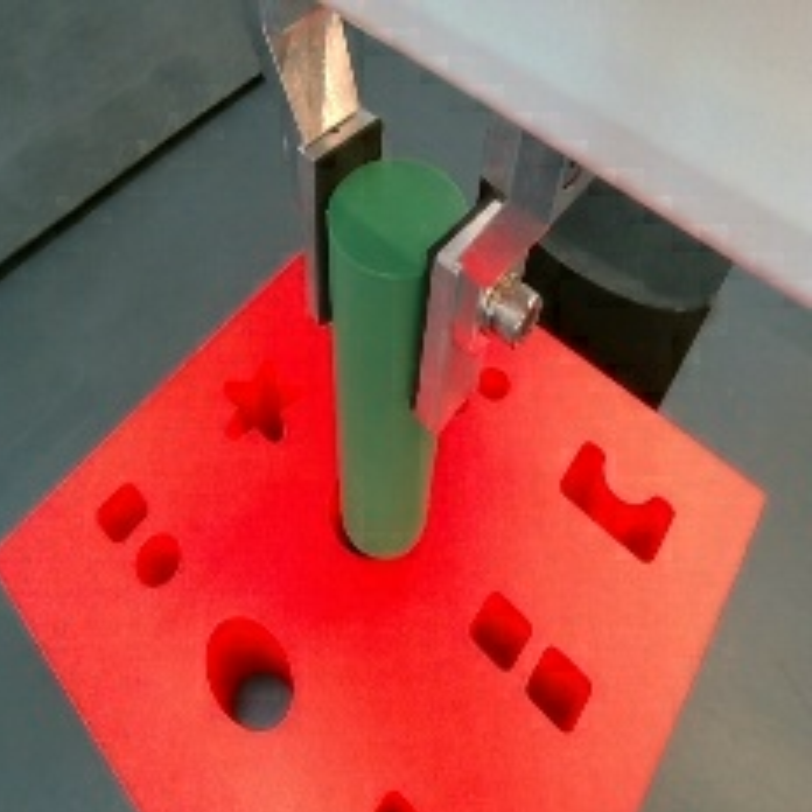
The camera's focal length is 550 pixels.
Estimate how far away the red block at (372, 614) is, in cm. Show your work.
Actual size ~ 24.4 cm
Opposite edges: (64, 487), (665, 736)
Size in the image = sqrt((665 - 64)**2 + (736 - 487)**2) = 651 px
Distance from the camera = focal length * actual size / size in the image = 550 * 24.4 / 651 = 20.6 cm
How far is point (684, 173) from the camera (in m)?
0.063
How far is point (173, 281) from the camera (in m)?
0.358
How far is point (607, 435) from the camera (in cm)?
23.8
